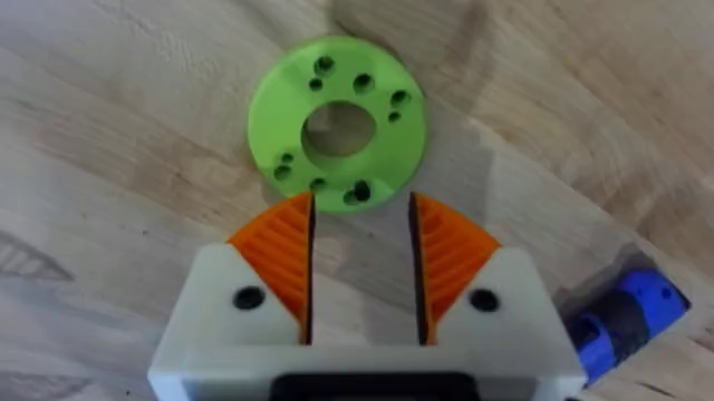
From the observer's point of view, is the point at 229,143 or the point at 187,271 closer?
the point at 229,143

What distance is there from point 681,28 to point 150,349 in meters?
0.38

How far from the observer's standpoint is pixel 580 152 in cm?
23.7

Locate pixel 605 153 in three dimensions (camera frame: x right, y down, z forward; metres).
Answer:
(0.142, -0.024, 0.238)

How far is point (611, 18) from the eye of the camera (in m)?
0.20

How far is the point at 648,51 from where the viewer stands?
0.21m

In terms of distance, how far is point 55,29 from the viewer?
0.595 feet

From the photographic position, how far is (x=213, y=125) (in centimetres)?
21.0

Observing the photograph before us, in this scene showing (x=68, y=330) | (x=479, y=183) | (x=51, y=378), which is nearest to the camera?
(x=479, y=183)

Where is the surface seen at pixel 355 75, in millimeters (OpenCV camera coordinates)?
(-3, -54, 183)

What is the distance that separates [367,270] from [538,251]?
115 mm

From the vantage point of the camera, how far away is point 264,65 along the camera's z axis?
0.20m

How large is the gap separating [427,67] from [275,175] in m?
0.09

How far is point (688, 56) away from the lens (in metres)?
0.21

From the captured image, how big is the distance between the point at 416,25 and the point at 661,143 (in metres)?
0.16

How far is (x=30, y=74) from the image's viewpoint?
190 millimetres

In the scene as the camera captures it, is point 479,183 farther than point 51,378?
No

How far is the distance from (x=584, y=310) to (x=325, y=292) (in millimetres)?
188

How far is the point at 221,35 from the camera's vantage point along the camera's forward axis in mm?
188

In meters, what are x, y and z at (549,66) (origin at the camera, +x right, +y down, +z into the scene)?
(0.096, -0.066, 0.209)

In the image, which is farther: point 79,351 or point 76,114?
point 79,351

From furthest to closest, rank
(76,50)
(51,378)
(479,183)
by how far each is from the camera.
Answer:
(51,378), (479,183), (76,50)

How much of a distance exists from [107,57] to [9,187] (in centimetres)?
9.8
